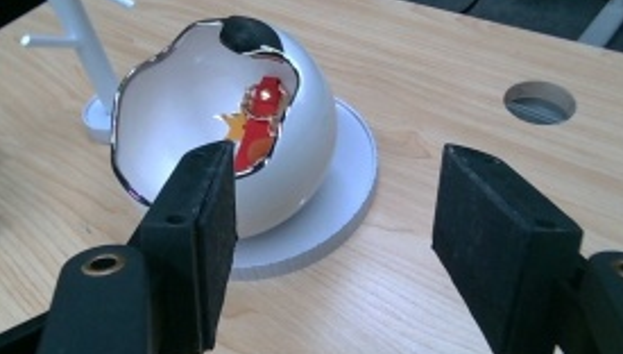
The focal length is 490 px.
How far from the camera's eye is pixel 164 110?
1.060 feet

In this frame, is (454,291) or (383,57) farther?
(383,57)

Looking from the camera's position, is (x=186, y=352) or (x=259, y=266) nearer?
(x=186, y=352)

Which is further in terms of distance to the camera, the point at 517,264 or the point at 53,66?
the point at 53,66

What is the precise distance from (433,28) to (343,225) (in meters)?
0.237

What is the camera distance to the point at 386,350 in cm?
26.3

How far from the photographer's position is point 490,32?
1.410ft

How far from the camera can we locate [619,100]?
1.184 feet

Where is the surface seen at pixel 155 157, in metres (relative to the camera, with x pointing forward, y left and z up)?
(0.313, 0.100, 0.012)

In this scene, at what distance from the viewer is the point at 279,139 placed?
9.24 inches

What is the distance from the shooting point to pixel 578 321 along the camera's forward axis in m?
0.070

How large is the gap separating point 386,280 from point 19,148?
32.4 centimetres

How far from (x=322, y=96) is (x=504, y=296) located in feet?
0.627

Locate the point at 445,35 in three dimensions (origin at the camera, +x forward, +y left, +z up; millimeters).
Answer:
(436, -118, 125)

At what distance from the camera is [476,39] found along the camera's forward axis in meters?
0.426

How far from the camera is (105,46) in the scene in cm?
49.3

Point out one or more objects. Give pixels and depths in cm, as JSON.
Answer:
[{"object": "ball", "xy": [202, 114], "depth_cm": 33.8}]

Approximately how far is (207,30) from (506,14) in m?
1.439
